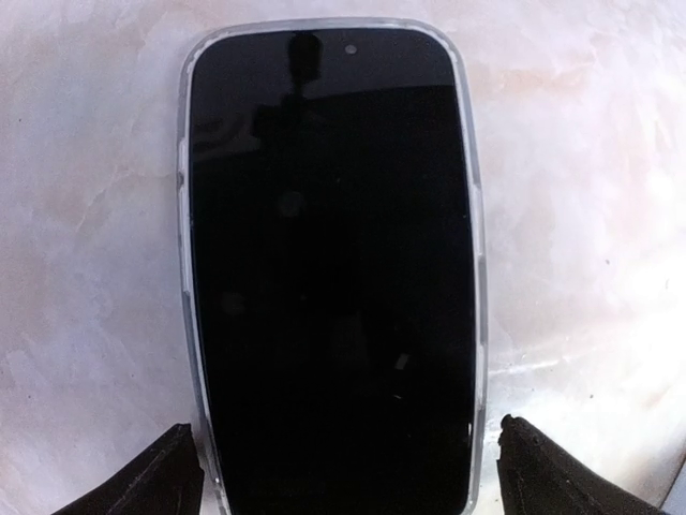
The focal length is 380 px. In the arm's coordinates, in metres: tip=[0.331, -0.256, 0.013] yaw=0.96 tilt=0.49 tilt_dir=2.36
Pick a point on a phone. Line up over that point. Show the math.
Phone: pixel (334, 265)
Going straight down, the gripper lands at: (348, 445)
Offset right in the picture ≈ -0.002 m
Offset up in the picture ≈ 0.048 m
Picture right, in the arm's axes = (cos(yaw), sin(yaw)) = (cos(0.96), sin(0.96)) = (0.574, 0.819)
Picture up, in the arm's axes = (-sin(yaw), cos(yaw)) = (-0.819, 0.574)
Move = offset right × picture right + offset up × picture up = -0.002 × (0.574, 0.819) + 0.048 × (-0.819, 0.574) = (-0.040, 0.026) m
New position = tip + move = (0.331, -0.256) + (-0.040, 0.026) = (0.291, -0.230) m
Distance to move = √((-0.040)² + 0.026²) = 0.048 m
Lined up before the move (within 0.02 m)? 0.048 ≥ 0.02, so no
